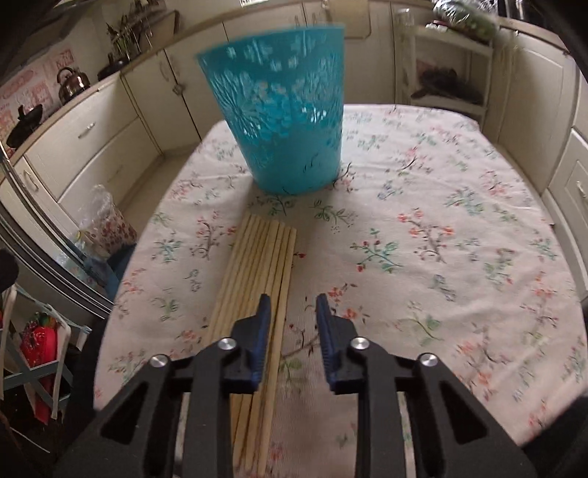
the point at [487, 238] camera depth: 15.5 centimeters
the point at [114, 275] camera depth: 71.0 centimeters
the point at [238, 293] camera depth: 16.7 centimeters
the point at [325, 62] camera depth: 12.4 centimeters
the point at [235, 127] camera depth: 17.4 centimeters
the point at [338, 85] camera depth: 15.1 centimeters
